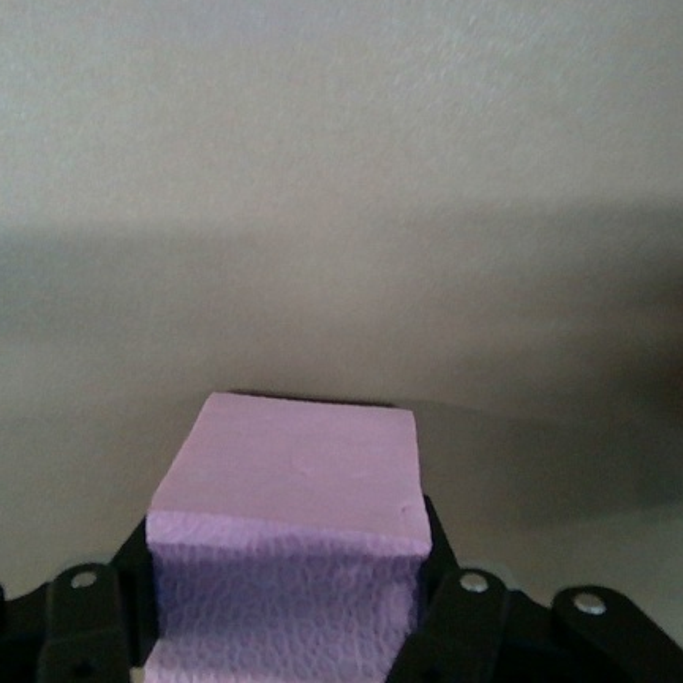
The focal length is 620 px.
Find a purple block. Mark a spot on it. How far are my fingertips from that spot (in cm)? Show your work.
Where the fingertips would meet: at (295, 542), depth ≈ 16.4 cm
Purple block: at (288, 532), depth ≈ 12.2 cm
Ahead = object depth - fingertip depth = 12.2 - 16.4 = -4.2 cm
Right of the fingertips ≈ 0.1 cm
Down from the fingertips ≈ -1.8 cm
Distance = √(ahead² + right² + down²) = √((-4.2)² + 0.1² + (-1.8)²) = 4.6 cm
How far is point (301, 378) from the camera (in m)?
0.18
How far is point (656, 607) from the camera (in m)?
0.21
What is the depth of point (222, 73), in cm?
16.2
